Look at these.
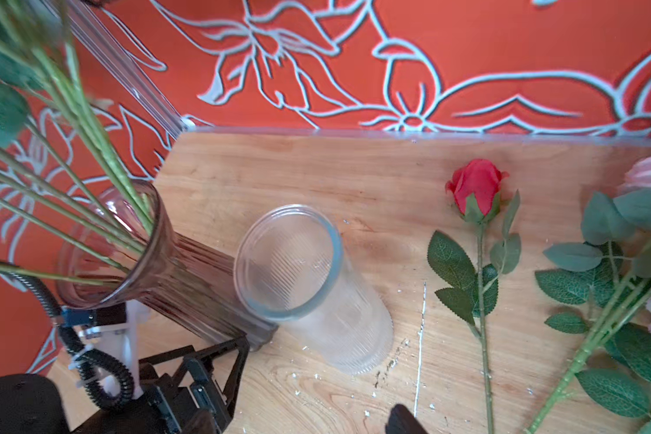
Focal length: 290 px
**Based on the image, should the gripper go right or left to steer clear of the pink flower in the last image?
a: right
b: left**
b

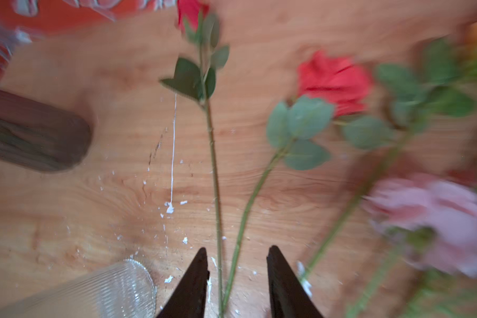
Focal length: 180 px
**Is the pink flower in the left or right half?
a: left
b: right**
b

